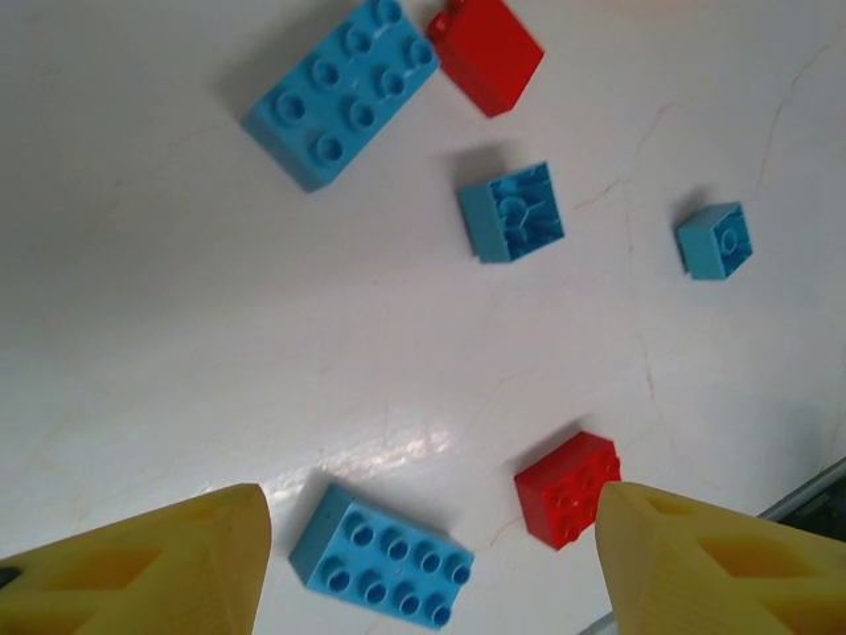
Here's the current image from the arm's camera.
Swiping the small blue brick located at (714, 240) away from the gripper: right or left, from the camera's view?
right

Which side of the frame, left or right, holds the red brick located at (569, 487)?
right

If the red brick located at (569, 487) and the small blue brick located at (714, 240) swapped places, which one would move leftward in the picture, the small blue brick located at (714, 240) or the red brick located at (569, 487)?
the small blue brick

